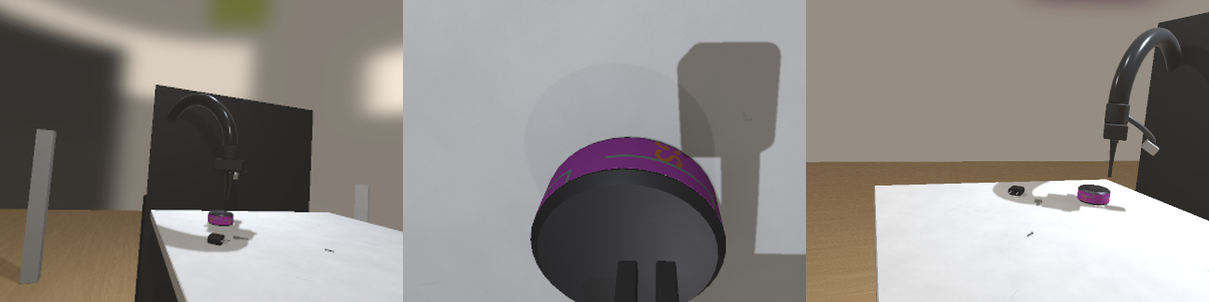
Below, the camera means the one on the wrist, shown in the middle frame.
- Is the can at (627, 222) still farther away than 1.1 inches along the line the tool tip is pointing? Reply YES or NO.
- YES
